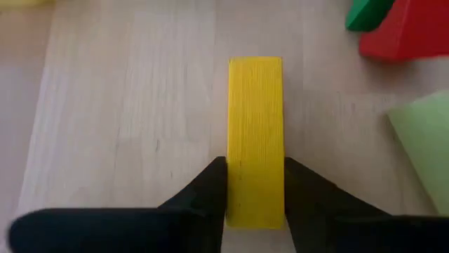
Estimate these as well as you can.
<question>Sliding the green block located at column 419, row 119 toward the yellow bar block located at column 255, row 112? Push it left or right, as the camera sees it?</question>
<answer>Left.</answer>
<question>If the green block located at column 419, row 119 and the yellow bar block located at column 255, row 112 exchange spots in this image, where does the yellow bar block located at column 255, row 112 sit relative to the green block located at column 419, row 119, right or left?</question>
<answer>Right.</answer>
